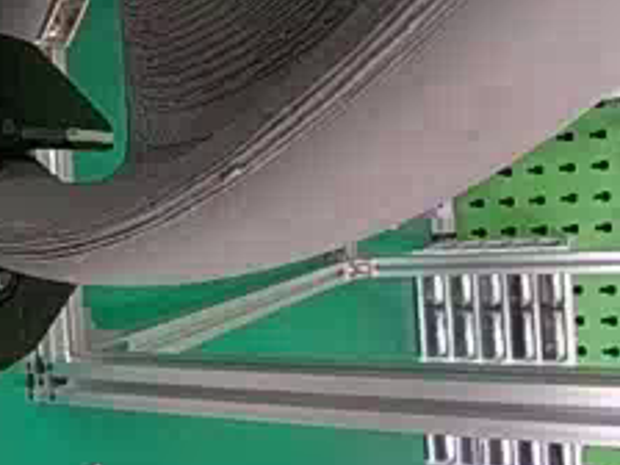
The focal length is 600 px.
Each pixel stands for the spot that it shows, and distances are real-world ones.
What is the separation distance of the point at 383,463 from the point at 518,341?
25.8cm

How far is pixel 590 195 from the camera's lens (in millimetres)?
904

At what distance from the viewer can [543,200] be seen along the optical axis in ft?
3.076

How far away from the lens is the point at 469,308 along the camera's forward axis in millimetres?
860

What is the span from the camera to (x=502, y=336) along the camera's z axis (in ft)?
2.770

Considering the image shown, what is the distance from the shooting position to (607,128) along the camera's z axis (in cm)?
88.2

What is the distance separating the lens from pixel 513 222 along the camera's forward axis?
37.89 inches

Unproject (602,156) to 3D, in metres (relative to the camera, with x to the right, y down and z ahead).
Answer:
(0.452, -0.118, 0.891)

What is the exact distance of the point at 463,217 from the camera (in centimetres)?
99.9

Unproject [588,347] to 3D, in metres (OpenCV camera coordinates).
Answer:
(0.443, 0.183, 0.933)

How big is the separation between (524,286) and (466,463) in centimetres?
28.2

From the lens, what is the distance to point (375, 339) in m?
0.759

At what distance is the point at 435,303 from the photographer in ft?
2.890

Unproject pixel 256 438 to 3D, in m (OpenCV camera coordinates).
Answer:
(-0.043, 0.165, 0.493)

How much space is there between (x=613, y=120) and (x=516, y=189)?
7.09 inches
